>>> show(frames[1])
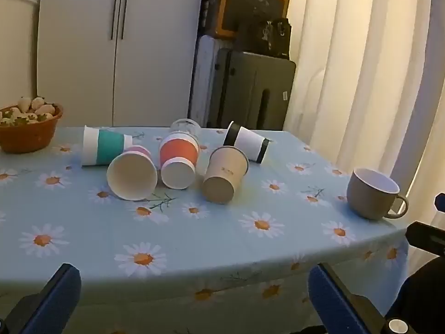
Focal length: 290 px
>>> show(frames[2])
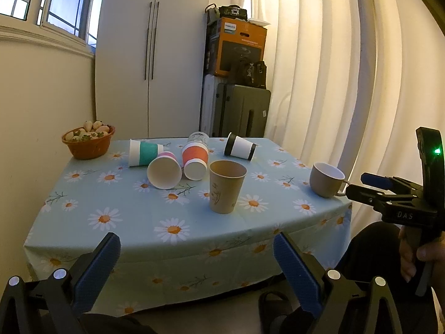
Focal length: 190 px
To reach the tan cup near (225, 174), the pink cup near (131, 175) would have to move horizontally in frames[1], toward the right.
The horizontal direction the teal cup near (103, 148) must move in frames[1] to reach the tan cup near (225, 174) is right.
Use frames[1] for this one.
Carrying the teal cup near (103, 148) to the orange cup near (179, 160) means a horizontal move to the right in the frame.
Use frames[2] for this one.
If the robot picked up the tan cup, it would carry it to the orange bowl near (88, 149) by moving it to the left in the frame.
